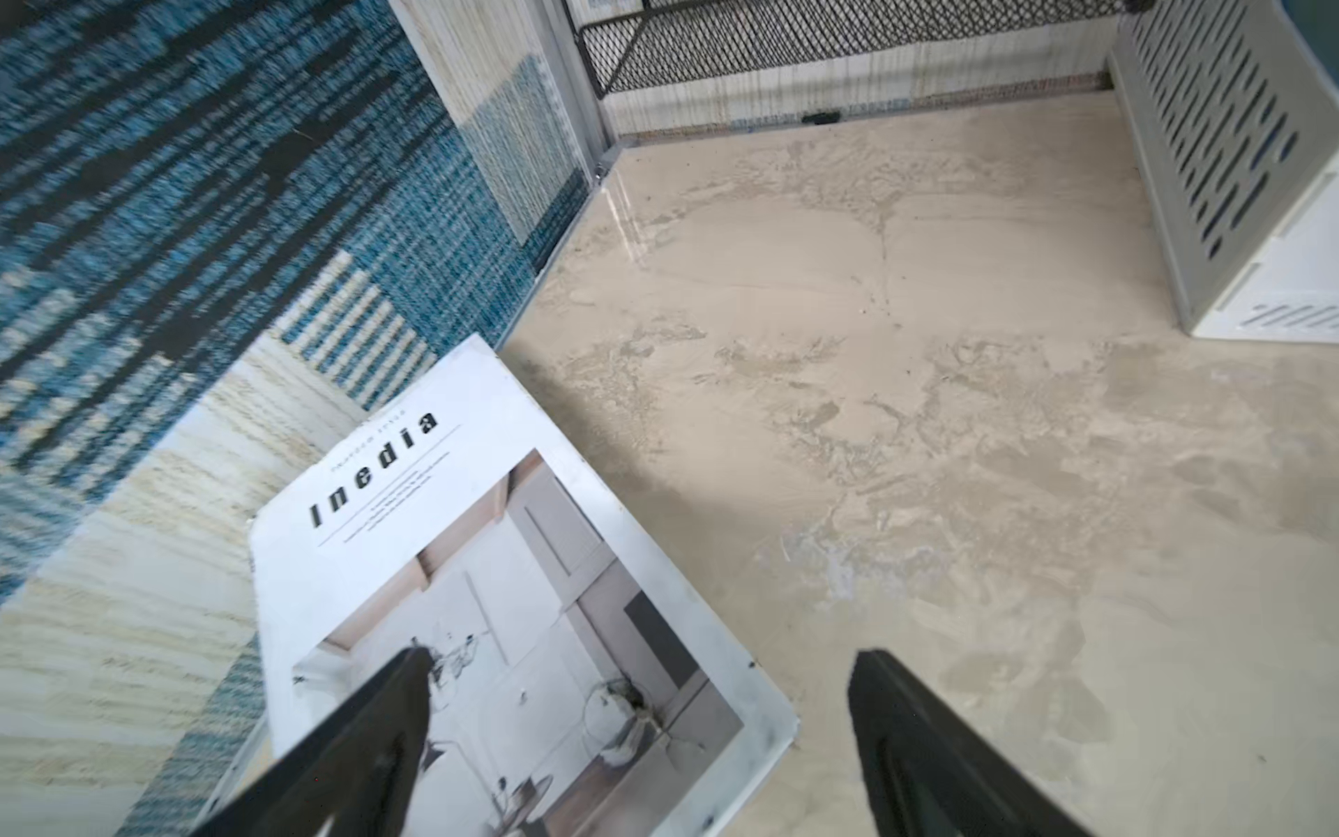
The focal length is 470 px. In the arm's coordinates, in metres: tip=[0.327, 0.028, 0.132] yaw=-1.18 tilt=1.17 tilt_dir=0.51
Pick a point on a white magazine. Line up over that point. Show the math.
White magazine: at (465, 566)
Going straight down, the gripper lands at: (718, 728)
Offset right in the picture ~ -0.112 m
Offset up in the picture ~ 0.064 m
Picture right, in the arm's axes = (cos(yaw), sin(yaw)) = (cos(-1.18), sin(-1.18)) = (0.381, -0.925)
Picture up, in the arm's axes = (-sin(yaw), cos(yaw)) = (0.925, 0.381)
Move = offset right * picture right + offset up * picture up = -0.112 * (0.381, -0.925) + 0.064 * (0.925, 0.381) = (0.017, 0.128) m
Goal = tip + move = (0.327, 0.028) + (0.017, 0.128) = (0.344, 0.156) m
Distance to move = sqrt(0.017**2 + 0.128**2) = 0.129 m
Lined up before moving (within 0.02 m)? 0.129 >= 0.02, so no
